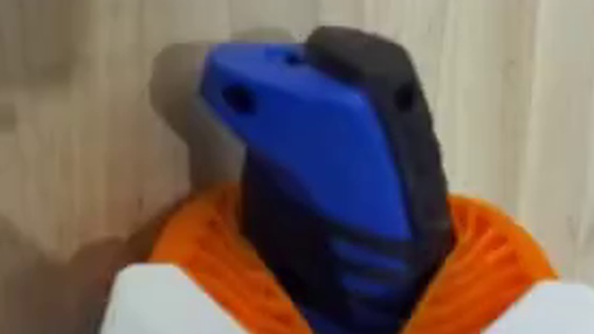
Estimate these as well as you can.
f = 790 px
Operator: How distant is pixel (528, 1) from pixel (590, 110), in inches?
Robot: 2.9 in
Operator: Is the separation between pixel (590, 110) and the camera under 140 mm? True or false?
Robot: false
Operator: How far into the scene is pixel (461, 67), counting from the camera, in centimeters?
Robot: 23.9 cm
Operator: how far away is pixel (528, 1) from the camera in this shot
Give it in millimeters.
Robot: 254 mm
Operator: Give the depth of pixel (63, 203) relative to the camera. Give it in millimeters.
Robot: 162 mm
